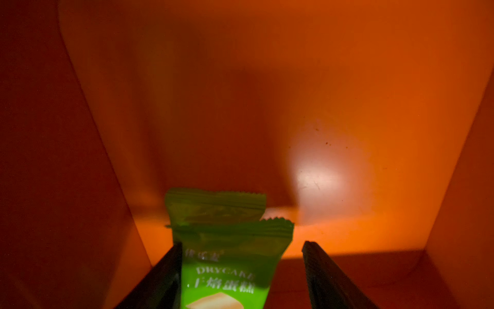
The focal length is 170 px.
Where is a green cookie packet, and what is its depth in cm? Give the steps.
Pixel: (235, 269)
Opposite edges: (182, 249), (285, 249)
Span in the image = 285 - 182 = 103 px
Real span ≈ 4.8 cm
Distance = focal length · real span / span in the image = 170 · 4.8 / 103 = 7.9 cm
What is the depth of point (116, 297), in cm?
8.8
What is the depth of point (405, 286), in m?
0.121
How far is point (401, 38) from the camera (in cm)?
7.3
